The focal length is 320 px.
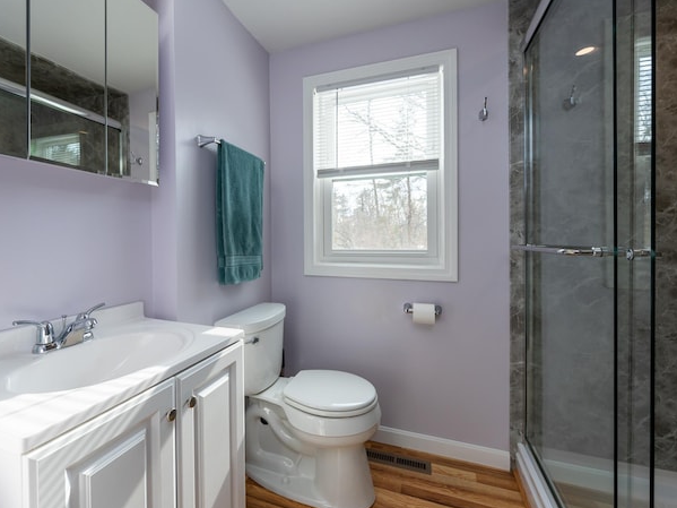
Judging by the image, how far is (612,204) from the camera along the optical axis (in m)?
1.08

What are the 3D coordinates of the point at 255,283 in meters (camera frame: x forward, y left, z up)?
(1.84, 0.47, -0.17)

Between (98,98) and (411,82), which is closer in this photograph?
(98,98)

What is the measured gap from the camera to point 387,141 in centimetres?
180

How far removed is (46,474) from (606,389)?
154 cm

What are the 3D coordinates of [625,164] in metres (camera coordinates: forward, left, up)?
(1.04, -0.94, 0.29)

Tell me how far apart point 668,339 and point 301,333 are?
173cm

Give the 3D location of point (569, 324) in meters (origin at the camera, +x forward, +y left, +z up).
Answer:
(1.30, -0.93, -0.28)

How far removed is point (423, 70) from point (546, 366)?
157 cm

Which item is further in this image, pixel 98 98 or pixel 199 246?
pixel 199 246

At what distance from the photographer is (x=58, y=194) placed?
1047 mm

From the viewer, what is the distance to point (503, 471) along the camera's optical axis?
63.2 inches

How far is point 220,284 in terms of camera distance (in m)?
1.53

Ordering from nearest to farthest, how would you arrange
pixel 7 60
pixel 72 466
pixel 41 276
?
pixel 72 466
pixel 7 60
pixel 41 276

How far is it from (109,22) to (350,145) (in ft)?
3.86

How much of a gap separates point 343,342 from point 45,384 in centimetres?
130

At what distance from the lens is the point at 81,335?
103 centimetres

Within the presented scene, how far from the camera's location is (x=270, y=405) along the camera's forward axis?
1.51m

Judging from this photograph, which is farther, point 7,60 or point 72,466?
point 7,60

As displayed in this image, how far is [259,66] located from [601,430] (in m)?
2.33

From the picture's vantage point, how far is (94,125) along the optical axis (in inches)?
42.7

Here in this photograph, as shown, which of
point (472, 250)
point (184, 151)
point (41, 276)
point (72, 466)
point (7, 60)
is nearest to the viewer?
point (72, 466)

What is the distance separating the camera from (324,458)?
1390mm
